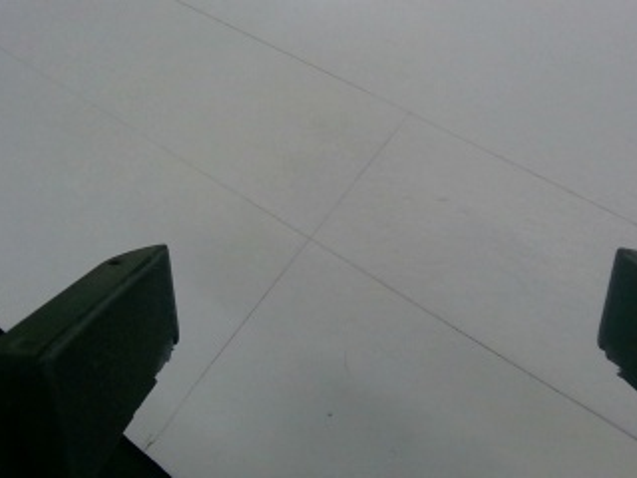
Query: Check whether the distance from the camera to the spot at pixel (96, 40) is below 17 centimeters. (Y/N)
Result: N.
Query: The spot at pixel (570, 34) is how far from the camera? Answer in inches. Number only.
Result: 10.1
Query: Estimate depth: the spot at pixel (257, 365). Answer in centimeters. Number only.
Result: 18.1
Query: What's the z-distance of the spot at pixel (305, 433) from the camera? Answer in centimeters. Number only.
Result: 16.8
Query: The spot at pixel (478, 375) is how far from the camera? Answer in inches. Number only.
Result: 6.8
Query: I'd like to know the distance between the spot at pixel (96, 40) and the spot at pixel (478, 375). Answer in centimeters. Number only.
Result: 28.7
